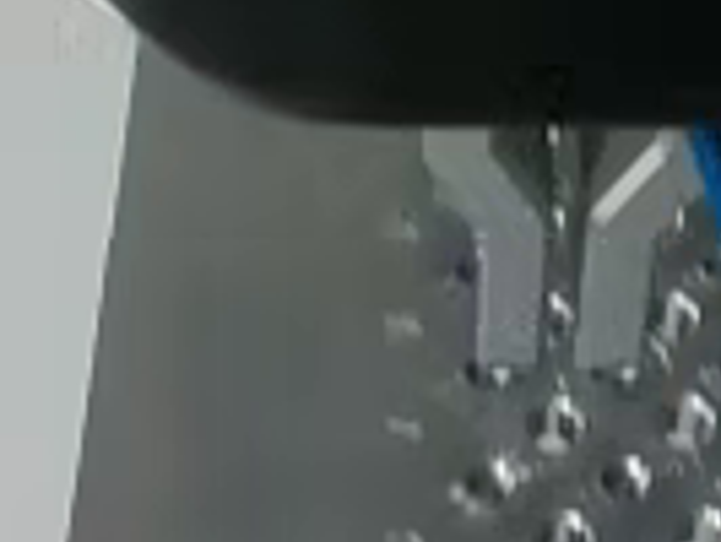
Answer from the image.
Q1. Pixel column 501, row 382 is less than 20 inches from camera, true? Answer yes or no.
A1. yes

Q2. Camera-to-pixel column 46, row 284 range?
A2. 11.1 inches

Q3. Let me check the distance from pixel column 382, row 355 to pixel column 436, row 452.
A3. 0.8 inches

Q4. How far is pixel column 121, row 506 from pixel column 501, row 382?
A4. 2.4 inches

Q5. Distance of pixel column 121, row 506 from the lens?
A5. 9.7 inches

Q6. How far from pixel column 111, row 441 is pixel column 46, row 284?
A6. 1.6 inches

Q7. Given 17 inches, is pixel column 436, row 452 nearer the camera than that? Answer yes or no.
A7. yes

